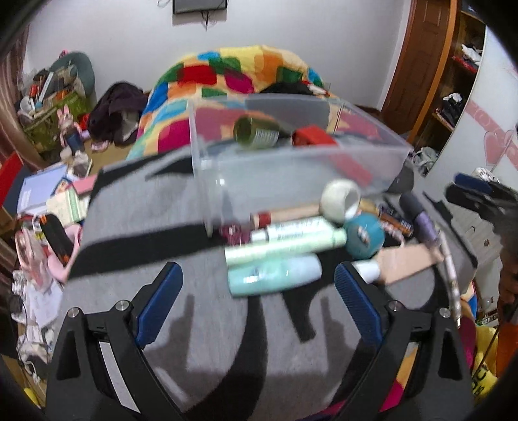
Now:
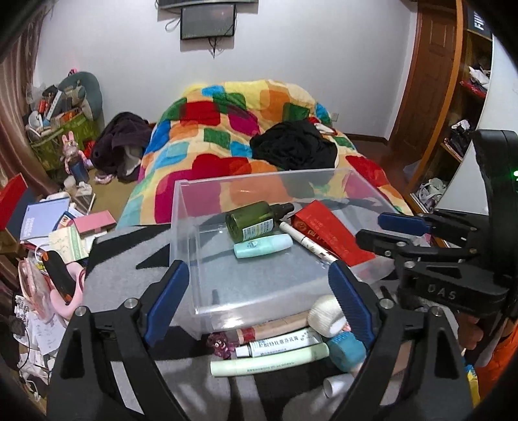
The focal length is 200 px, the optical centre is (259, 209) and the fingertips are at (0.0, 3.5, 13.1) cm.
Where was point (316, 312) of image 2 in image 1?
[328, 192]
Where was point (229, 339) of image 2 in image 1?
[243, 229]
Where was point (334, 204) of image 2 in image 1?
[331, 135]
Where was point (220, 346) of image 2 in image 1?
[234, 234]
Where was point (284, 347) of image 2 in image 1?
[301, 230]
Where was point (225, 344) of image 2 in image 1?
[239, 233]
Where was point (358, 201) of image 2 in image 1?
[353, 133]
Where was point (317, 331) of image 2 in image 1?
[331, 217]
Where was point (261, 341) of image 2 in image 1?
[277, 224]
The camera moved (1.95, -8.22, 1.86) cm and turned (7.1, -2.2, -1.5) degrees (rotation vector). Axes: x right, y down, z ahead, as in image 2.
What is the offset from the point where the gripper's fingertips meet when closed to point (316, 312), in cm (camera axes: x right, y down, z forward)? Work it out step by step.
In image 1: (328, 192)
Lens distortion: too large to triangulate
Depth by eye ≈ 15.3 cm
Right of the camera ≈ 5.0 cm
Down from the camera ≈ 9.0 cm
From the fingertips = (right, down, depth) − fingertips = (5.0, 9.0, 15.3) − (0.0, 3.5, 13.1) = (5.0, 5.5, 2.2) cm
Would the fingertips close on that exact spot? no
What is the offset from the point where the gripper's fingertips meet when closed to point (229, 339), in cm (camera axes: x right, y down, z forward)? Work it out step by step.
In image 1: (243, 229)
Lens distortion: too large to triangulate
Depth by eye ≈ 15.1 cm
Right of the camera ≈ -2.7 cm
Down from the camera ≈ 11.8 cm
From the fingertips = (right, down, depth) − fingertips = (-2.7, 11.8, 15.1) − (0.0, 3.5, 13.1) = (-2.7, 8.3, 2.0) cm
Would the fingertips close on that exact spot? no
